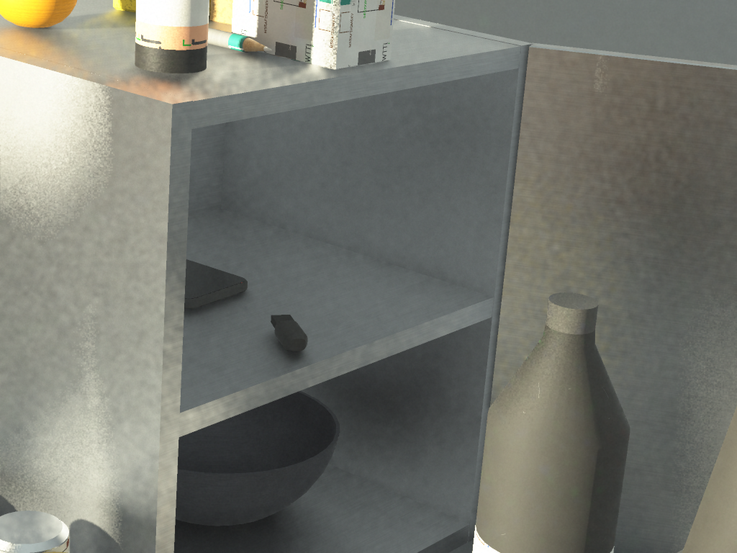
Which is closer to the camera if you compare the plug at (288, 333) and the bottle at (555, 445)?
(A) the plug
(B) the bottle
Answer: (B) the bottle
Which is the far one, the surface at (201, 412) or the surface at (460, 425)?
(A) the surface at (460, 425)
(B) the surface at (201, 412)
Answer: (A) the surface at (460, 425)
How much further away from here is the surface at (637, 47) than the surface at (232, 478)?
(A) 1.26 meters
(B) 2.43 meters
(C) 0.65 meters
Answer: (B) 2.43 meters
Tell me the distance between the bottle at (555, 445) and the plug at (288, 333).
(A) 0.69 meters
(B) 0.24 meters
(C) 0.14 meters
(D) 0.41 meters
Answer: (B) 0.24 meters
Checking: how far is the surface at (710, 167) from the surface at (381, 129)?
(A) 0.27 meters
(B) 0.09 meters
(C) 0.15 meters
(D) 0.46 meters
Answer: (A) 0.27 meters
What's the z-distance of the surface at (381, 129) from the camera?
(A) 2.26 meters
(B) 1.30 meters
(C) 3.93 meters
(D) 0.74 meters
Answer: (B) 1.30 meters
